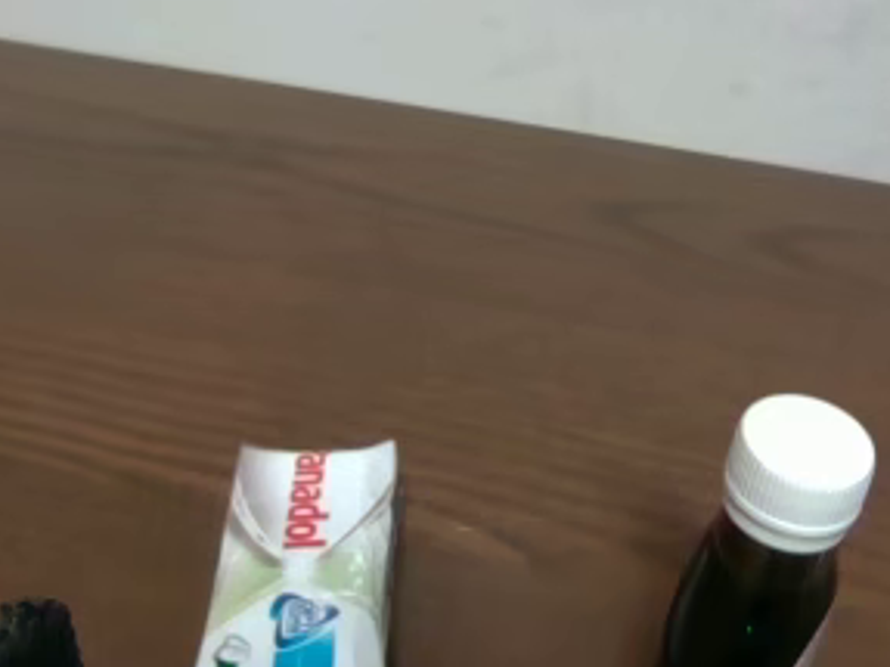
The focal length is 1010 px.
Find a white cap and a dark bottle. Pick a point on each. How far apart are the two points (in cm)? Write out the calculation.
White cap: pixel (801, 451), depth ~ 21.4 cm
Dark bottle: pixel (755, 597), depth ~ 22.0 cm
Offset in the image plane ~ 3.4 cm
Depth offset = 22.0 - 21.4 = 0.6 cm
Distance = sqrt(offset in the image plane**2 + depth offset**2) = sqrt(3.4**2 + 0.6**2) = 3.5 cm
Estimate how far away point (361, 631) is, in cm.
25.7
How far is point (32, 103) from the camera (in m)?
0.59
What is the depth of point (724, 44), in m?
0.60
